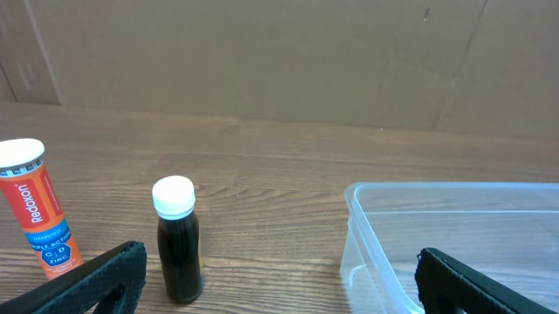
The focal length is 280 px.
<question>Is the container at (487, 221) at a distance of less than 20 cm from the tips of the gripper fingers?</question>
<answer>No</answer>
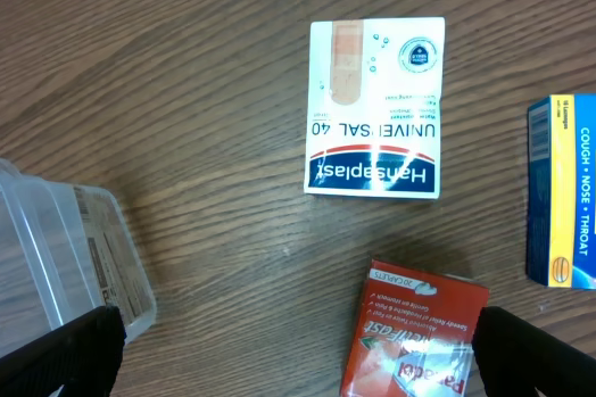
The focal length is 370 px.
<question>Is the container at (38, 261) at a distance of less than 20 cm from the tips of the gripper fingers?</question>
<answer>Yes</answer>
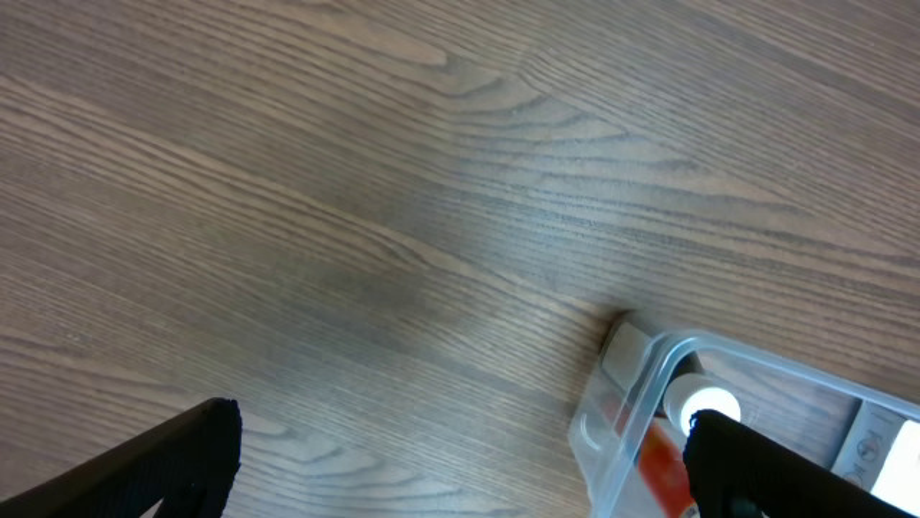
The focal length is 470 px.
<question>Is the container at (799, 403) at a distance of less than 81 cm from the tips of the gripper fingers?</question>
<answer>Yes</answer>
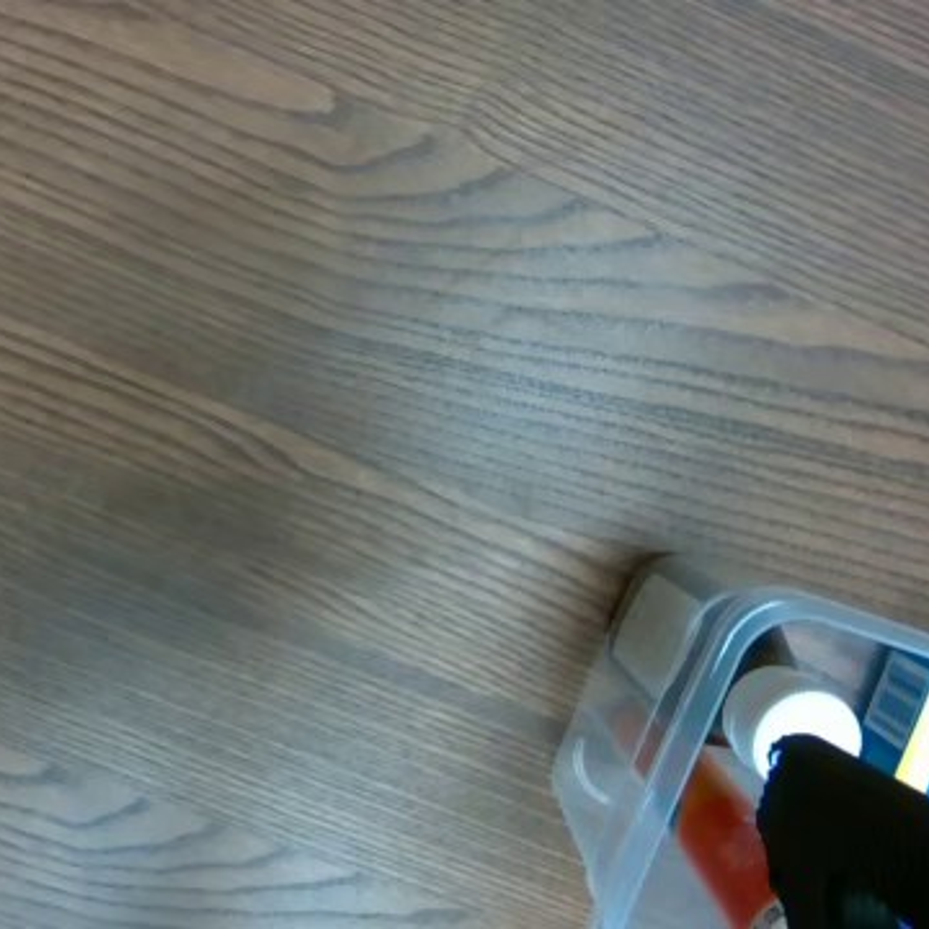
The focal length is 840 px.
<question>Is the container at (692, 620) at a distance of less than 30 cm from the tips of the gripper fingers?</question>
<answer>Yes</answer>
